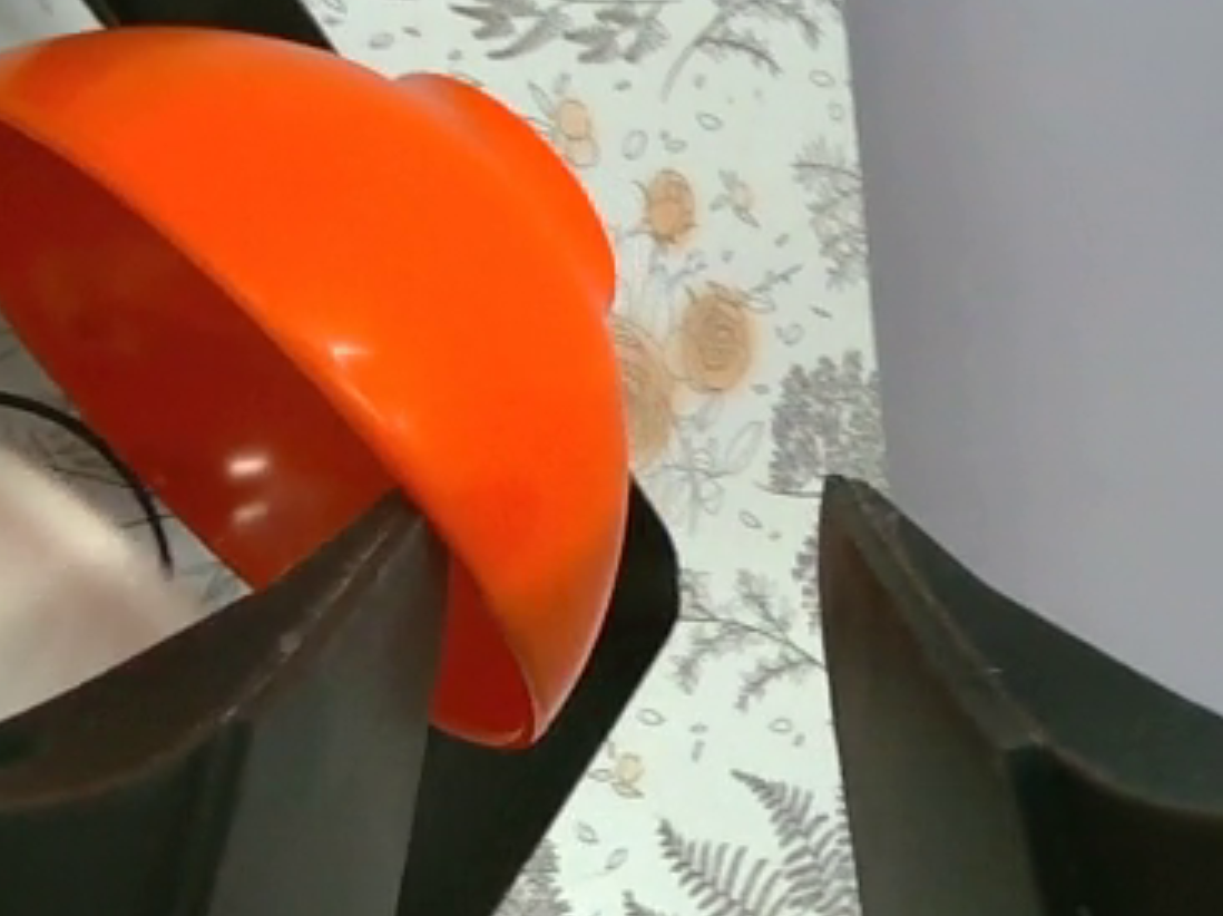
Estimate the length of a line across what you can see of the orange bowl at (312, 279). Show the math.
Actual span ≈ 8.8 cm
Edge pixels: (69, 37), (612, 581)
Span in the image = √((612 − 69)² + (581 − 37)²) = 769 px
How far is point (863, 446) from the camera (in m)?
0.406
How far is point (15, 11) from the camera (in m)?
0.238
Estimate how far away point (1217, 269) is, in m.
0.373
